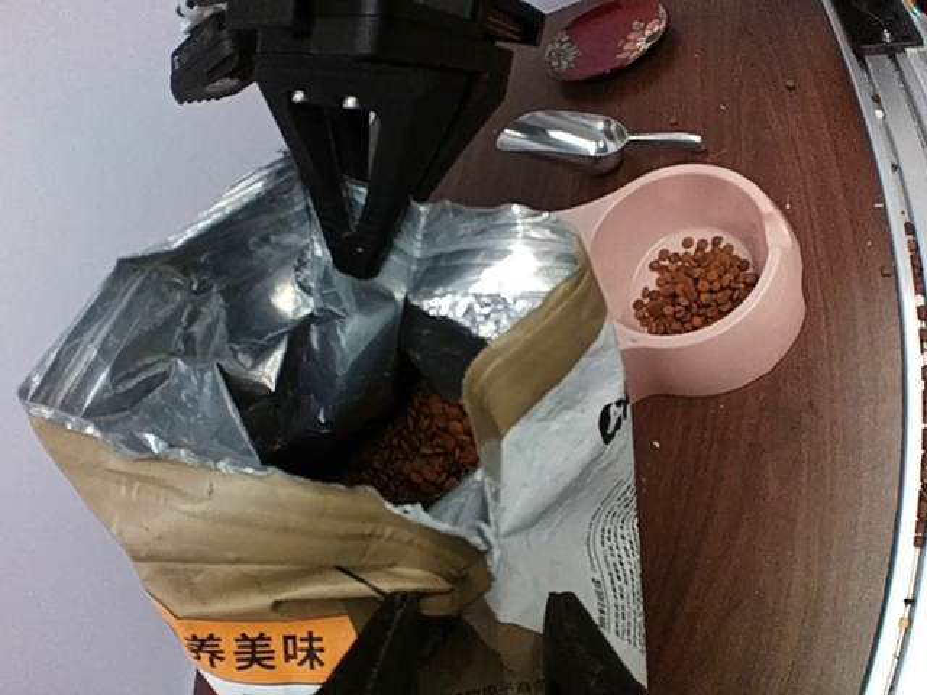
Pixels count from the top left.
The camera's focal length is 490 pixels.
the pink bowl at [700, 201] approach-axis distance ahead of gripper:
10 inches
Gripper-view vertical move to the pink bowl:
up
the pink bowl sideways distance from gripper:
6 inches to the right
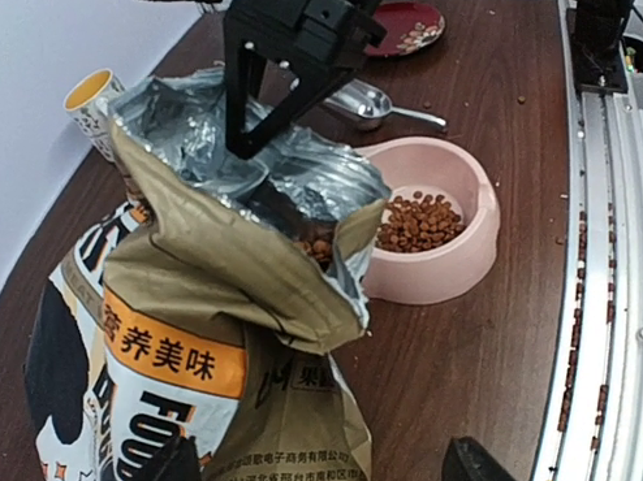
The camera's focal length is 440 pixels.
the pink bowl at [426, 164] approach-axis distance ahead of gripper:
13 inches
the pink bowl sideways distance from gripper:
4 inches to the right
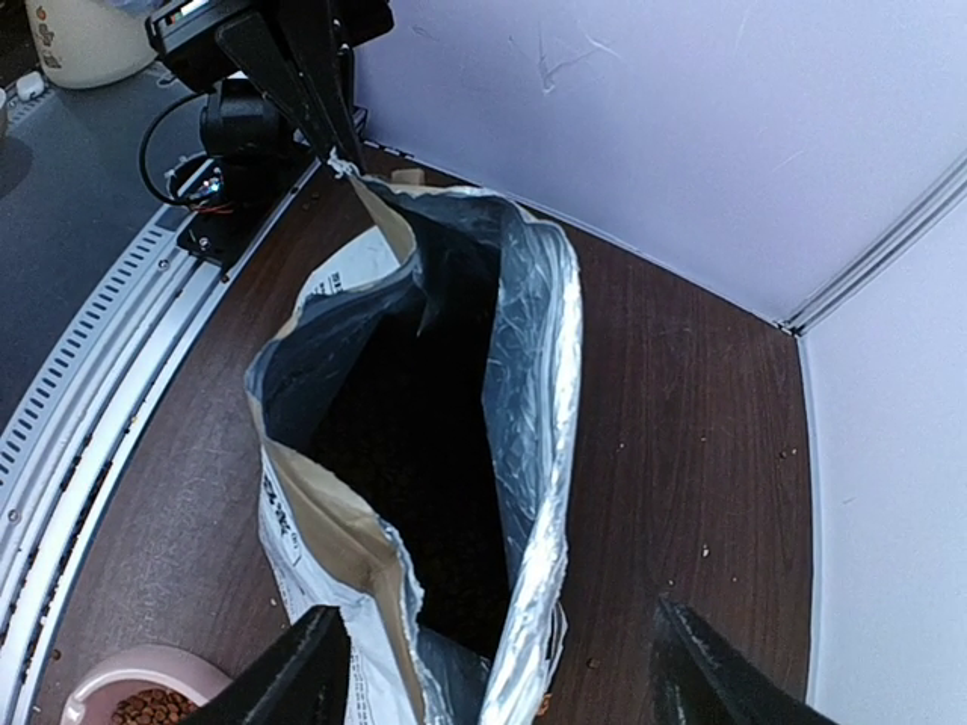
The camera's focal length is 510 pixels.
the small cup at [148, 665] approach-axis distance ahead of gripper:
3 inches
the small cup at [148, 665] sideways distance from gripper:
9 inches to the left
